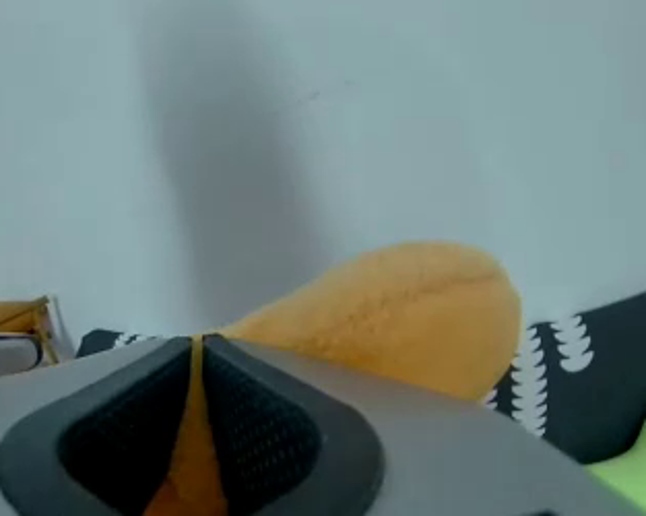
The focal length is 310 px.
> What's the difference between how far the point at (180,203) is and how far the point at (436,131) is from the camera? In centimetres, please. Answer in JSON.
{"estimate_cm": 12.0}
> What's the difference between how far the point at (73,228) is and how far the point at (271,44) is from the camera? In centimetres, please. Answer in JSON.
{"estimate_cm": 24.6}
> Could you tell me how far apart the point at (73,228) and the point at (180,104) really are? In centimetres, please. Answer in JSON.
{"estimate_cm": 47.2}
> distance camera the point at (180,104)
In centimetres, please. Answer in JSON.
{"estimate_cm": 41.3}
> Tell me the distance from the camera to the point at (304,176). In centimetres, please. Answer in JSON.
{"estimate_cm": 43.0}
